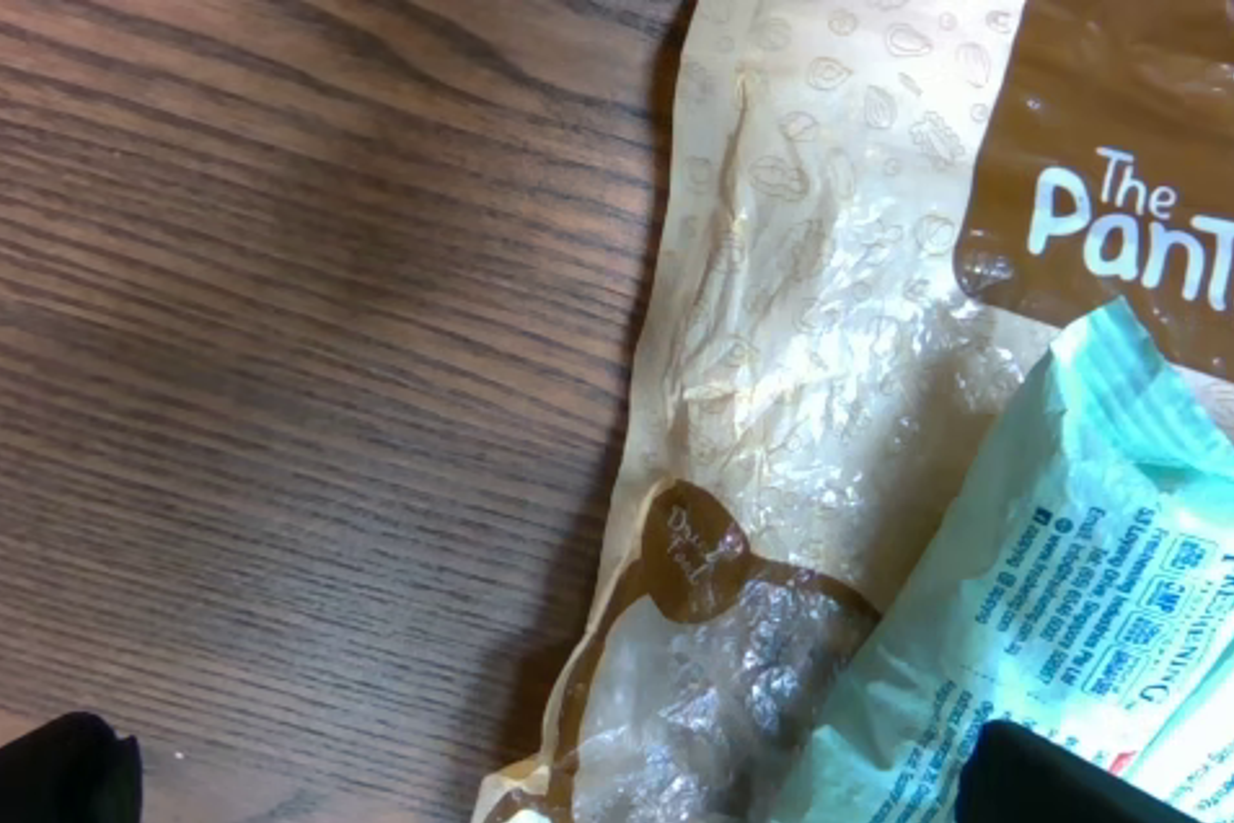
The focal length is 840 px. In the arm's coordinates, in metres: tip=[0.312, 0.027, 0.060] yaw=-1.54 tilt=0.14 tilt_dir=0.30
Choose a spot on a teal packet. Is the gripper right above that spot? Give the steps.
Teal packet: pixel (1111, 617)
Spot straight below the gripper: (535, 527)
Gap right in the picture ≈ 0.066 m
Gap up in the picture ≈ 0.017 m, after correcting for the viewing angle (in raw pixels, the point is below the landing spot)
Picture right, in the arm's axes = (cos(yaw), sin(yaw)) = (cos(-1.54), sin(-1.54)) = (0.031, -1.000)
Picture up, in the arm's axes = (-sin(yaw), cos(yaw)) = (1.000, 0.031)
Move = gap right · picture right + gap up · picture up = 0.066 · (0.031, -1.000) + 0.017 · (1.000, 0.031) = (0.019, -0.065) m
Goal = tip + move = (0.312, 0.027) + (0.019, -0.065) = (0.331, -0.038) m
Distance to move = √(0.019² + (-0.065)²) = 0.068 m
Lined up (within 0.02 m)? 0.068 ≥ 0.02, so no
